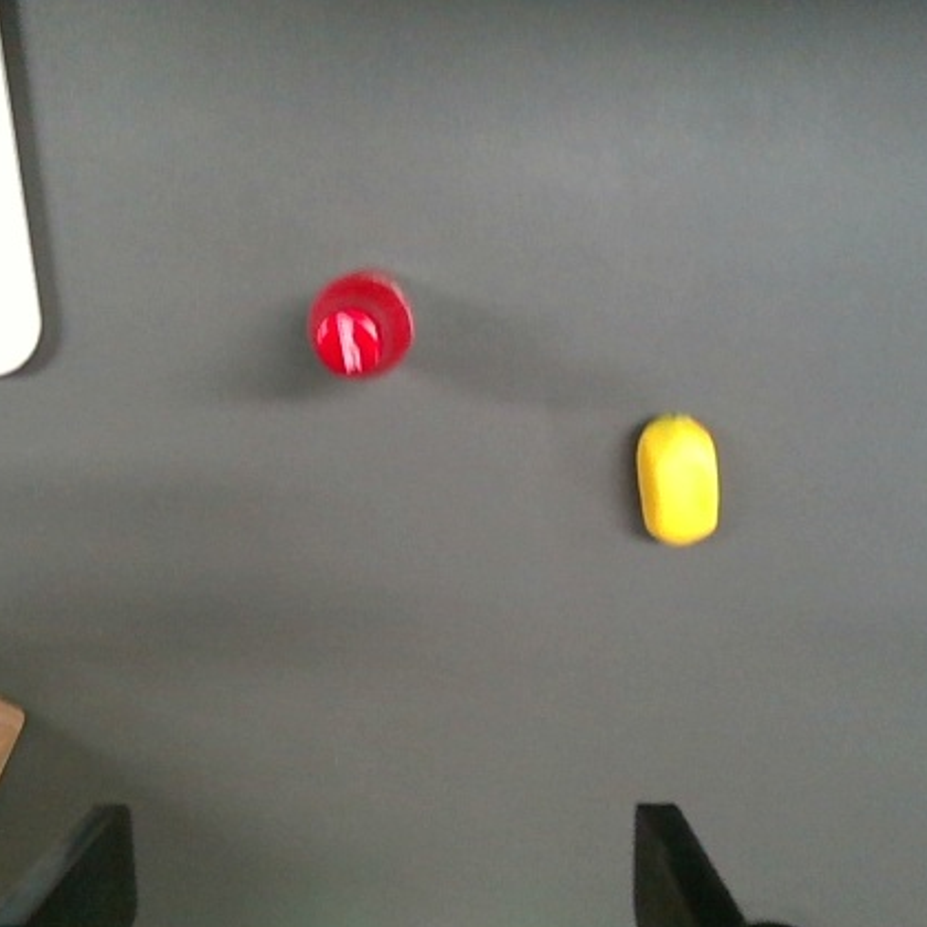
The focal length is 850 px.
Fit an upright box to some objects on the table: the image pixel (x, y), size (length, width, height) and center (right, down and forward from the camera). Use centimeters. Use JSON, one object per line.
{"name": "red cylinder", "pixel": [360, 327], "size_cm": [4.2, 3.8, 17.9], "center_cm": [-4.9, -7.6, 43.5]}
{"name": "yellow block", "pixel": [678, 477], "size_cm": [7.5, 4.3, 4.5], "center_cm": [13.0, 0.8, 53.7]}

